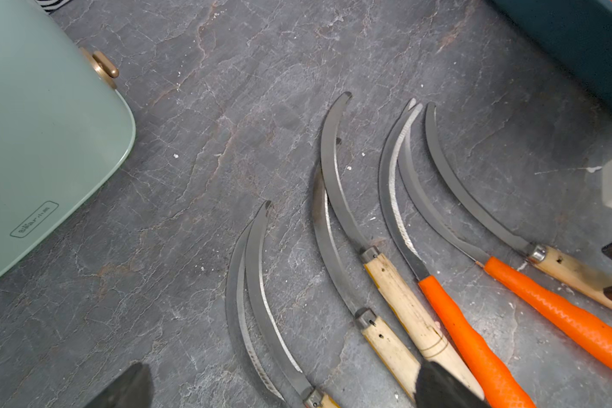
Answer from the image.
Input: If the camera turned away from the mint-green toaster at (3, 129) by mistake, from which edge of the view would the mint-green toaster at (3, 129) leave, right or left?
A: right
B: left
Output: B
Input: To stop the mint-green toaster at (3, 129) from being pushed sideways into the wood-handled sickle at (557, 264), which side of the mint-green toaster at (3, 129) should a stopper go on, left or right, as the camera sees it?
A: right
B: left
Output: A
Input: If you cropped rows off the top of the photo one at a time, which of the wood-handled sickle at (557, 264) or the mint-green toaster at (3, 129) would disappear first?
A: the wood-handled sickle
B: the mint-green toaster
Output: B
